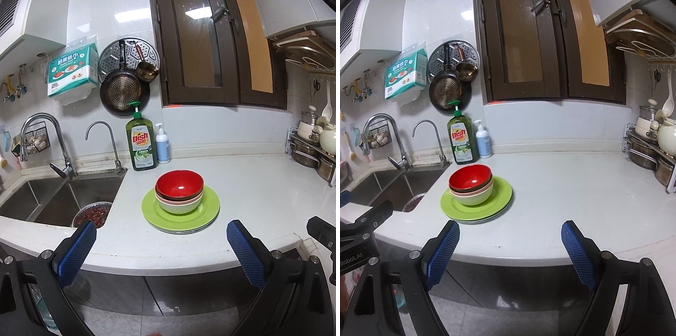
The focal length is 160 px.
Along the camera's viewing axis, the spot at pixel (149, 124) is 24.5 in out.
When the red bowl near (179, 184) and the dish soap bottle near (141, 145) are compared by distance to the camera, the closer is the red bowl.
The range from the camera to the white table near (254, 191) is 19.0 in.
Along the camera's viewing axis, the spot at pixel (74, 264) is 2.6 in out.
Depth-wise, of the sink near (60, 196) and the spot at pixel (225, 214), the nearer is the spot at pixel (225, 214).
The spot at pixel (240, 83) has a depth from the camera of 26.9 in.
